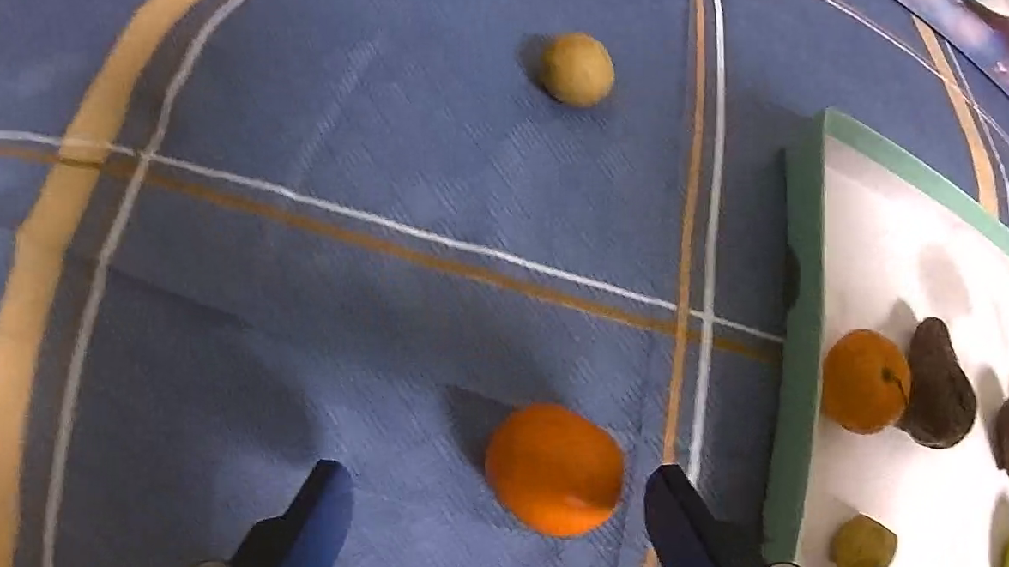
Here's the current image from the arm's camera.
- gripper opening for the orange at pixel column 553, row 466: 35 millimeters
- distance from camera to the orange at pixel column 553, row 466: 118 millimeters
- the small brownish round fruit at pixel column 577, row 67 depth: 157 millimeters
